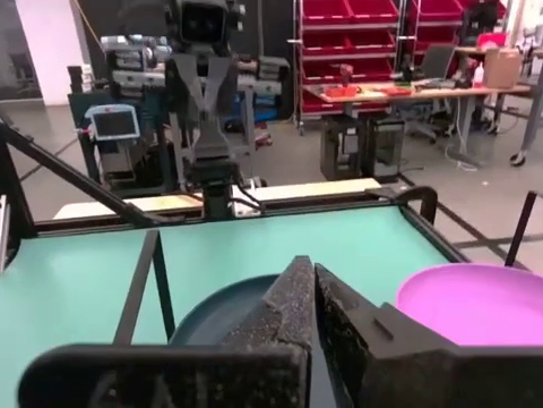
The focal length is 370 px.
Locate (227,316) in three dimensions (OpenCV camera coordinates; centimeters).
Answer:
(-4.1, 10.5, 33.9)

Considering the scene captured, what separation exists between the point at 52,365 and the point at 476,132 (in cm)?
444.5

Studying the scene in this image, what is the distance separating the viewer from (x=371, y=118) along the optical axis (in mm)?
2872

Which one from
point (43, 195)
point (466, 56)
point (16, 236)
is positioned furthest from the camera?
point (466, 56)

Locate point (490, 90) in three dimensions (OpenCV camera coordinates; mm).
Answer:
(1721, -894, 2864)

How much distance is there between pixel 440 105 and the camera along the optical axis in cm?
369.2

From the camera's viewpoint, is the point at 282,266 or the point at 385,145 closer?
the point at 282,266

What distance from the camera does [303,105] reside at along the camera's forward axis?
4.033 metres

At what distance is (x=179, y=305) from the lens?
495mm

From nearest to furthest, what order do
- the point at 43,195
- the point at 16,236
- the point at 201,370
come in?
the point at 201,370 → the point at 16,236 → the point at 43,195

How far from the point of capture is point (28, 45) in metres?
4.251

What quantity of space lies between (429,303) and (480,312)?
52mm

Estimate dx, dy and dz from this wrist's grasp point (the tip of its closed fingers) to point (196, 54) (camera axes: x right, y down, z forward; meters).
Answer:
(-0.087, -0.171, 0.265)

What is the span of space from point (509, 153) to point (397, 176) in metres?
1.289

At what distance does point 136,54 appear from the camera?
0.361m

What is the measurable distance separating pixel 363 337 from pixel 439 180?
124.73 inches

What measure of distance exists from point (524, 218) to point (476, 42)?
3.987 meters

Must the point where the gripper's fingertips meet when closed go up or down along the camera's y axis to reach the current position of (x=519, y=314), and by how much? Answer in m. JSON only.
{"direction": "down", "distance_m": 0.092}

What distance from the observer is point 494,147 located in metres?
3.566

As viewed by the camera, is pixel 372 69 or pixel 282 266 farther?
pixel 372 69

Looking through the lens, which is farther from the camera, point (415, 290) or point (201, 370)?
point (415, 290)

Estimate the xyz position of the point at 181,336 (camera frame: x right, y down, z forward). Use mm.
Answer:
(-77, 113, 312)

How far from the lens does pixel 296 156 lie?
3.461 m

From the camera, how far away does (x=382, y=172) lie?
2.994 m

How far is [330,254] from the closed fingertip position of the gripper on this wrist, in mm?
491

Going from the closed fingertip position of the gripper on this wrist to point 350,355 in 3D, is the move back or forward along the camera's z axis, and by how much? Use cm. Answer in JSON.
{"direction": "back", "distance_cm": 4.1}
